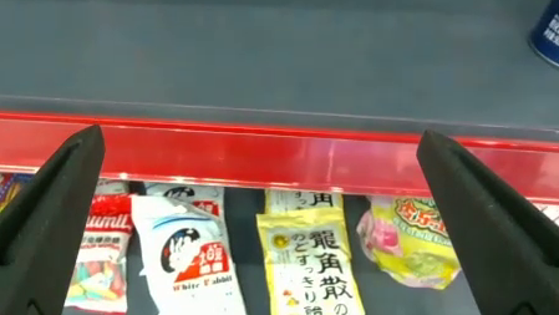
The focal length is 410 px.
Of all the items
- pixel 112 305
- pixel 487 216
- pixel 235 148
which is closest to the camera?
pixel 487 216

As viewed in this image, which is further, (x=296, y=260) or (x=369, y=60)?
(x=296, y=260)

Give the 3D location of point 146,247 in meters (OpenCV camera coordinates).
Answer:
(-0.166, 0.112, 0.490)

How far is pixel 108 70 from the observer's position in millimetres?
224

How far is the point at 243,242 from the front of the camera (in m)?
0.552

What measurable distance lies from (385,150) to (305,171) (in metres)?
0.040

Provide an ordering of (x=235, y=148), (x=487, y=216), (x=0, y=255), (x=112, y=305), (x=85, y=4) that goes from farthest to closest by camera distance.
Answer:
(x=112, y=305) → (x=85, y=4) → (x=235, y=148) → (x=487, y=216) → (x=0, y=255)

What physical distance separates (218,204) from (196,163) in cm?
36.4

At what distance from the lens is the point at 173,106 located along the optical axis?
20.7 cm

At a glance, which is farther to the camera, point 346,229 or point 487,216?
point 346,229

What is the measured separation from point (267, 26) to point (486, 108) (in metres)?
0.134

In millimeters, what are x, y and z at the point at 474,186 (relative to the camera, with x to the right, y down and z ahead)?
(48, 7, 107)

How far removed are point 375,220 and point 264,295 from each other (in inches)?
6.61

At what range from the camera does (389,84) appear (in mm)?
230

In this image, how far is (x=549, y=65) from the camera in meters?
0.254

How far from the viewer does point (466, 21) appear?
279 mm

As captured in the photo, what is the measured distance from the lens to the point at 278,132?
0.204 metres

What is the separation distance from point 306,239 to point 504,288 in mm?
459

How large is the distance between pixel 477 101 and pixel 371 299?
1.210 feet

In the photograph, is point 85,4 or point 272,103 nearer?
point 272,103

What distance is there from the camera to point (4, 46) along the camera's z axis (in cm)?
23.3

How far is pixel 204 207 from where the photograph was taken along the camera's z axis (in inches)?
21.92

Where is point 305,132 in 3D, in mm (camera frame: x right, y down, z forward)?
(12, -12, 205)
